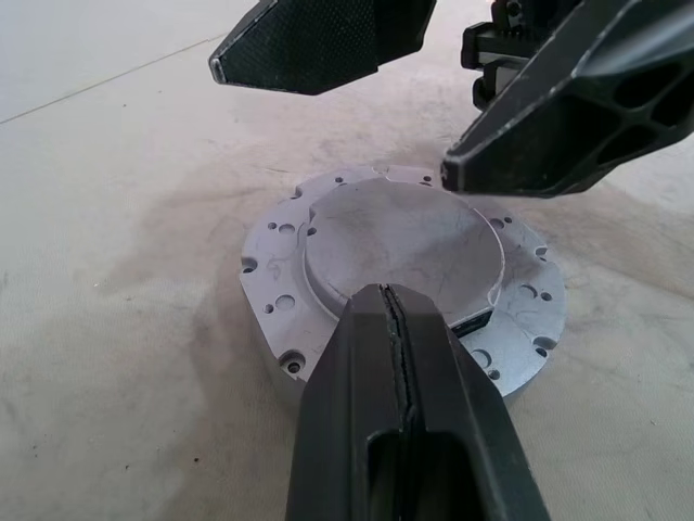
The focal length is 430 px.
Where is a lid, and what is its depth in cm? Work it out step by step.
Location: (403, 232)
Edge pixels: (240, 267), (564, 288)
Size in pixels = sqrt((564 - 240)^2 + (288 - 267)^2) = 325 px
Actual size: about 9.8 cm
Distance from the camera = focal length * actual size / size in pixels = 430 * 9.8 / 325 = 13.0 cm
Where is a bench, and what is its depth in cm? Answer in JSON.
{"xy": [120, 217], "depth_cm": 17.4}
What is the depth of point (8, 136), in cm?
20.9
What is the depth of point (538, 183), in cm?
6.9
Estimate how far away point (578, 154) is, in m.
0.068
